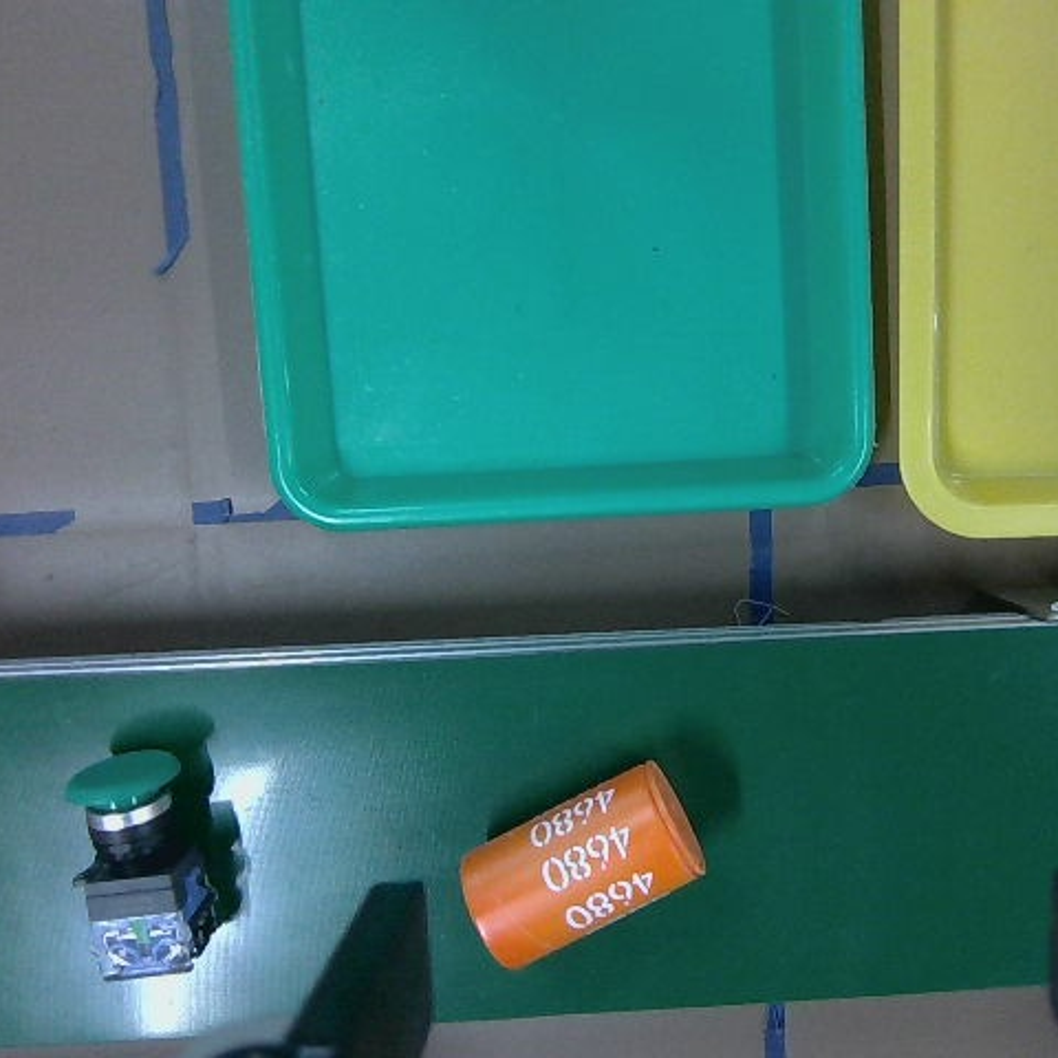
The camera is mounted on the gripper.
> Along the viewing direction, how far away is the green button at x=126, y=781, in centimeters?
37.8
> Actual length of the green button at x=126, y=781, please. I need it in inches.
1.6
